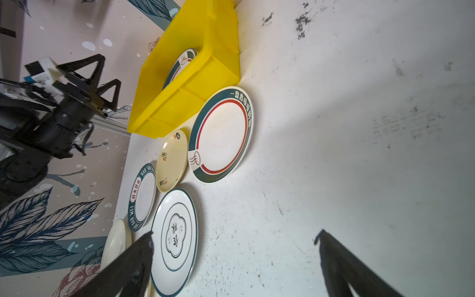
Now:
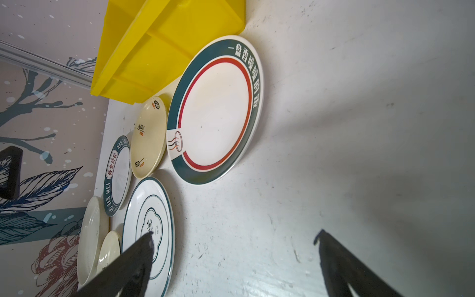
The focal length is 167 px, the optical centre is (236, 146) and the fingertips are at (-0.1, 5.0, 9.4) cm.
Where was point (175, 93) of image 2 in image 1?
[194, 125]
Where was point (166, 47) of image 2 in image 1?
[189, 95]
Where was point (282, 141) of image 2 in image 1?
[267, 145]
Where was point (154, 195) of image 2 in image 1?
[178, 202]
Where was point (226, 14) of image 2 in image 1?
[227, 74]
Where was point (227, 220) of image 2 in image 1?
[235, 204]
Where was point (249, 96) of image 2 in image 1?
[245, 121]
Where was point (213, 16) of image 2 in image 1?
[220, 76]
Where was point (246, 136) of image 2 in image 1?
[245, 145]
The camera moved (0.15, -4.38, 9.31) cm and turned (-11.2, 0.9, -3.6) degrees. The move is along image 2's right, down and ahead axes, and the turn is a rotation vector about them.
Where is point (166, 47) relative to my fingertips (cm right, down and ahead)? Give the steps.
In image 1: (189, 95)
Lens distortion: small
Corrected for the turn = (189, 95) rotated by (11.2, -0.9, 3.6) degrees = (187, 53)
Disparity in x = 187 - 166 = 21 px
Pixels from centre = 187 - 236 = -49 px
Depth = (focal length * move right - pixels from centre * move ahead) / disparity = (167 * 0.15 - (-49) * 9.31) / 21 = (25.05 - (-456.19)) / 21 = 481.24 / 21 = 22.9 cm
Right of the camera: about -9.7 cm
Down from the camera: about -12.7 cm
Offset = (right, down, depth) - fingertips = (-9.7, -12.7, 22.9) - (-0.1, 5.0, 9.4) = (-9.6, -17.7, 13.5) cm
Between the fingers? no
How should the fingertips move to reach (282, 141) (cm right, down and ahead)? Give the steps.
In image 1: (267, 145)
Lens distortion: small
Corrected for the turn = (267, 145) rotated by (11.2, -0.9, 3.6) degrees = (266, 114)
Disparity in y = 114 - 141 = -27 px
Pixels from centre = 114 - 146 = -32 px
Depth = (focal length * move down - pixels from centre * move ahead) / disparity = (167 * (-4.38) - (-32) * 9.31) / (-27) = (-731.46 - (-297.92)) / (-27) = -433.54 / (-27) = 16.1 cm
Right of the camera = (x - centre x) * depth / focal length = (282 - 236) * 16.1 / 167 = 4.4 cm
Down from the camera = (y - centre y) * depth / focal length = (141 - 146) * 16.1 / 167 = -0.5 cm
Offset = (right, down, depth) - fingertips = (4.4, -0.5, 16.1) - (-0.1, 5.0, 9.4) = (4.5, -5.5, 6.7) cm
Between the fingers? no
